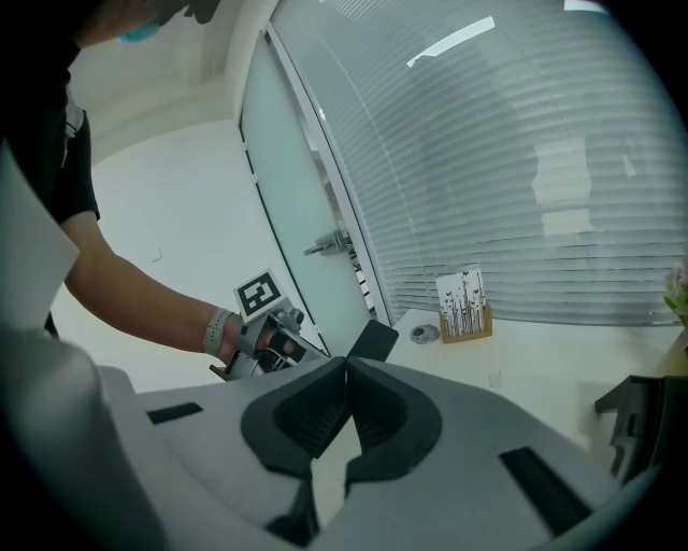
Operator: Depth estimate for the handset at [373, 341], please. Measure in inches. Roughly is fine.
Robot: 8 in.
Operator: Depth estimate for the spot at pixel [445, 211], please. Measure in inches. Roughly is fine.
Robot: 12 in.
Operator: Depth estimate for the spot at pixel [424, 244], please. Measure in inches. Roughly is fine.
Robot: 15 in.
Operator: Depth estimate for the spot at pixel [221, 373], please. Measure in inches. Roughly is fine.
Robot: 7 in.
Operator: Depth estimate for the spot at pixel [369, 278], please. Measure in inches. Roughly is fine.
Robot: 22 in.
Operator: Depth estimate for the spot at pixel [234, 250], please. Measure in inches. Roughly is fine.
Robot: 43 in.
